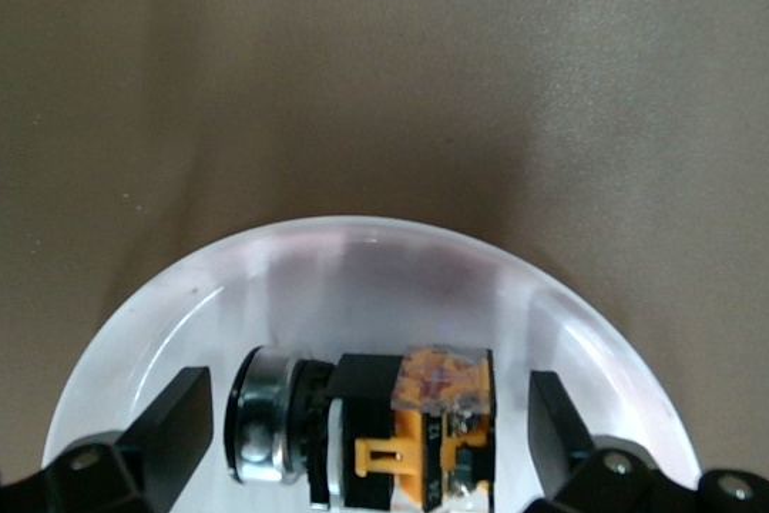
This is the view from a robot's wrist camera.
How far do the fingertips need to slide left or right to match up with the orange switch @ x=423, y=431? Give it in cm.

From here, 1.3cm to the right.

